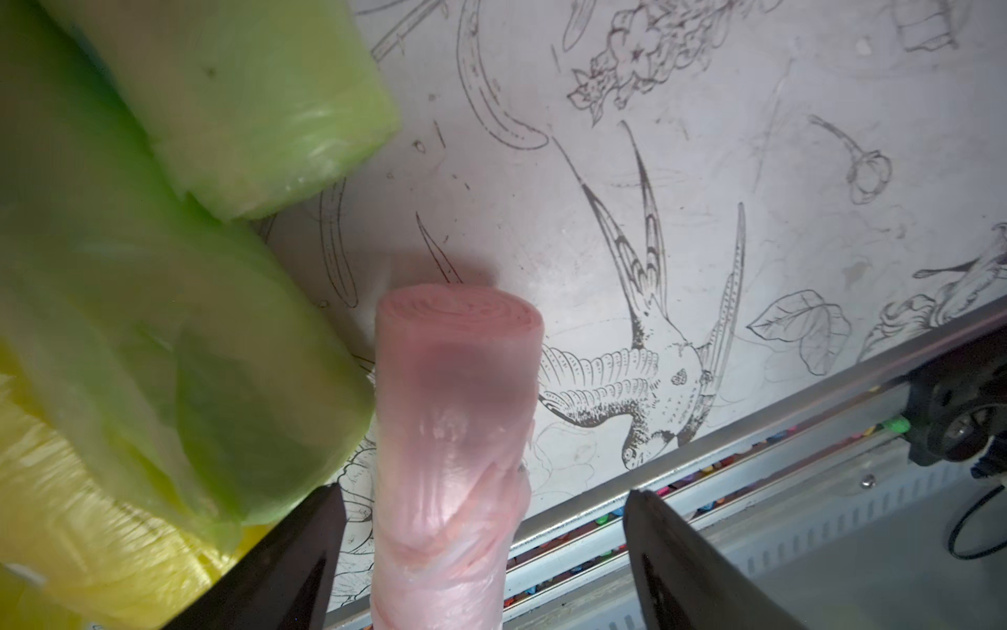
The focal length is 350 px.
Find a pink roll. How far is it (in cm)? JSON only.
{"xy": [459, 337], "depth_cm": 9.5}
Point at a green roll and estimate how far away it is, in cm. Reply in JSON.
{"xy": [253, 90], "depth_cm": 6.7}
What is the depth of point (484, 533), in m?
0.115
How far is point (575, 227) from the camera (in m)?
0.135
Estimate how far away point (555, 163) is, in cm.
12.5
